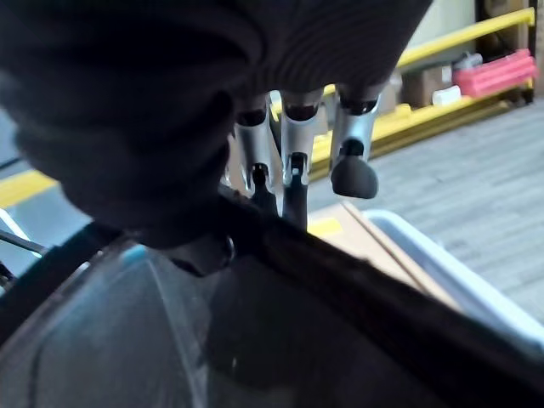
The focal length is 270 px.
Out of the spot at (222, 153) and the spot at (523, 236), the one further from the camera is the spot at (523, 236).
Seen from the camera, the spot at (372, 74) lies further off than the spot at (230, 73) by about three centimetres.
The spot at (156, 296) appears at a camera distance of thirteen centimetres.
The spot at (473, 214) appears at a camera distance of ninety-five centimetres.
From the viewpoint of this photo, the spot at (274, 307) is seven centimetres away.
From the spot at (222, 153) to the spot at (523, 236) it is one hundred ten centimetres.
